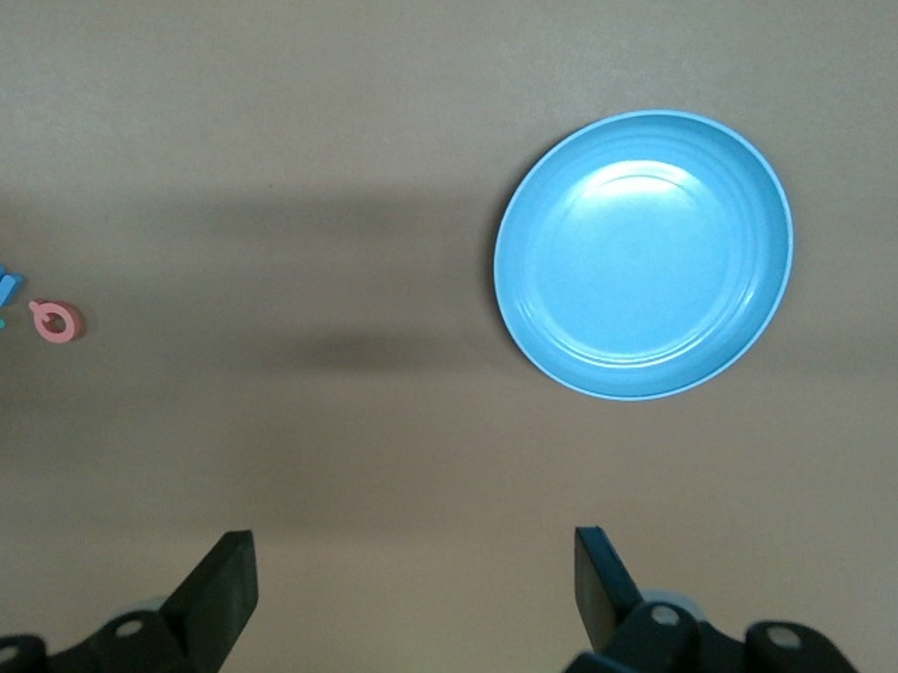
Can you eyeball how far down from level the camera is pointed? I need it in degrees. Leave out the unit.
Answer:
71
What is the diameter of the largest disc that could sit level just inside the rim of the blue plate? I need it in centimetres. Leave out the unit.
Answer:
19
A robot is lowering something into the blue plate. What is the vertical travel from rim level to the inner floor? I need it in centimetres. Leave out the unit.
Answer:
2
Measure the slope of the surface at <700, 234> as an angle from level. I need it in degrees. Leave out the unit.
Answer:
3
